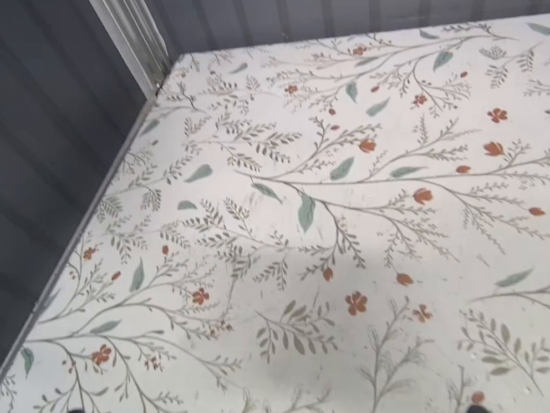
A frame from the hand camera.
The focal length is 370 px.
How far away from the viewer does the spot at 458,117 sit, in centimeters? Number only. 35.2
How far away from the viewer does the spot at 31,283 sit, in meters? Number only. 0.405
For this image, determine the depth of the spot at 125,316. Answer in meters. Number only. 0.318
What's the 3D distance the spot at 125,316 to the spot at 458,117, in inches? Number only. 13.6
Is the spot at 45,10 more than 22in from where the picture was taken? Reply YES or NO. NO.
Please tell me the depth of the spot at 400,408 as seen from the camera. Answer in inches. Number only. 9.1
